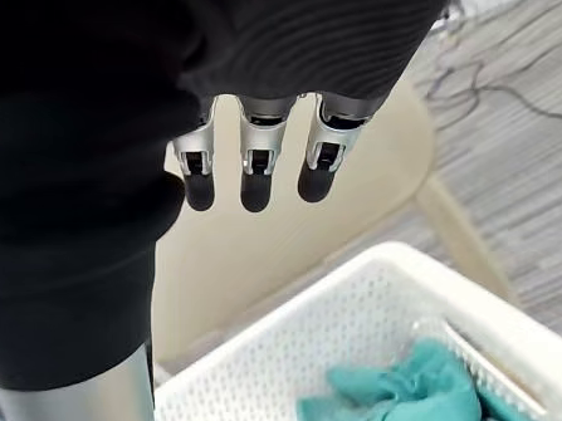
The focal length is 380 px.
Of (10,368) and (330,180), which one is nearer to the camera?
(10,368)

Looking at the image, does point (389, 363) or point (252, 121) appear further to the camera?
point (389, 363)

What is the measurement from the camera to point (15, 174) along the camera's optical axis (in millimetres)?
43

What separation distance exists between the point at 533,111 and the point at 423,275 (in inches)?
46.13

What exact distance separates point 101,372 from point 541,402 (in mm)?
205

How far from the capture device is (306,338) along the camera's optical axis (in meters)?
0.286

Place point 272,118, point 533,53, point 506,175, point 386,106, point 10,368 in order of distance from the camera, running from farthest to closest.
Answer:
point 533,53
point 506,175
point 386,106
point 272,118
point 10,368

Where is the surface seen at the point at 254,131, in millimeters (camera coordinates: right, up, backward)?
(-10, 28, -138)

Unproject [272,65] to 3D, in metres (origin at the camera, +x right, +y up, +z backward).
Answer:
(-0.002, 0.026, -0.070)

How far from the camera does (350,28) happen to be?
6.7cm

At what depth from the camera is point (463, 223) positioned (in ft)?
0.938

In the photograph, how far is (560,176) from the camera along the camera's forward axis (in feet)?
3.011

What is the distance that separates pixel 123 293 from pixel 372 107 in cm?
8.0

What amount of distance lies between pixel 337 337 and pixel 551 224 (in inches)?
29.75

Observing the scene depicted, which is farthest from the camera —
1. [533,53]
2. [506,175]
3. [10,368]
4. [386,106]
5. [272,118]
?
[533,53]

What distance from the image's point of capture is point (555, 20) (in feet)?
5.062

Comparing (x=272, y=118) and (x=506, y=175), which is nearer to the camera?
(x=272, y=118)

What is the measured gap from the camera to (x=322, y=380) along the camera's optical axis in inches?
11.39

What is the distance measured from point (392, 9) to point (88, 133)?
0.171 ft

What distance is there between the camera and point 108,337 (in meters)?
0.059

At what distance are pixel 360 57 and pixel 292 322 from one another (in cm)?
23.9

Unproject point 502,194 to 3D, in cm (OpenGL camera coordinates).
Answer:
(55.1, 3.8, -99.2)

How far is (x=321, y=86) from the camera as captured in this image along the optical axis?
3.11 inches
